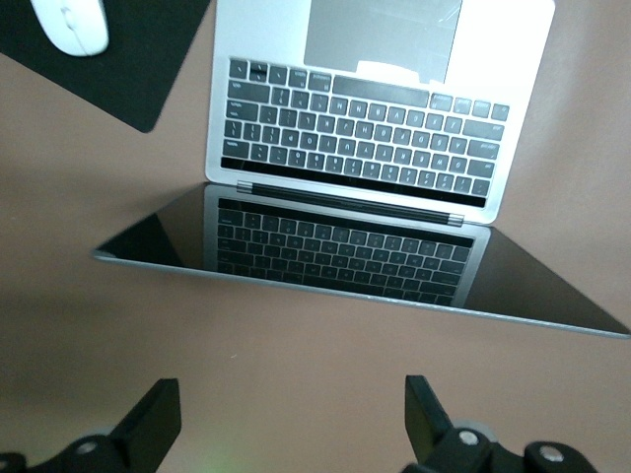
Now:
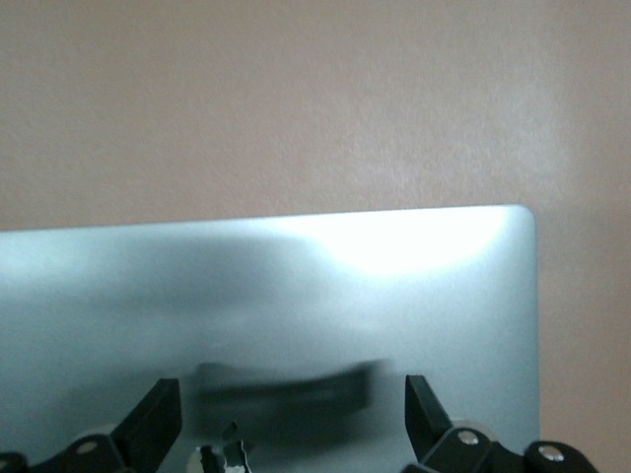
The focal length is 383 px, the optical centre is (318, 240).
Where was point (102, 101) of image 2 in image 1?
out of view
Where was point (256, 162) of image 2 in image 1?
out of view
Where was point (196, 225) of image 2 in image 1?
out of view
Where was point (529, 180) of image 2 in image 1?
out of view
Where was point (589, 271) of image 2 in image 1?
[578, 50]
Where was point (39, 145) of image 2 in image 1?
out of view
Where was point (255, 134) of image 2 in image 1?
out of view
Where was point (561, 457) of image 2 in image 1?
on the gripper
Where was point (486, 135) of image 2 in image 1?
out of view
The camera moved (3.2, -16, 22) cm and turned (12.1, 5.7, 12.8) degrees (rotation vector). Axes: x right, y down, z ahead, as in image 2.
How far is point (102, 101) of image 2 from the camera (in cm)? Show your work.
In image 1: out of view, so can't triangulate
Estimated depth ~ 16.0 cm
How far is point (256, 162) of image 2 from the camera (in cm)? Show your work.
In image 1: out of view, so can't triangulate
Estimated depth ~ 16.9 cm
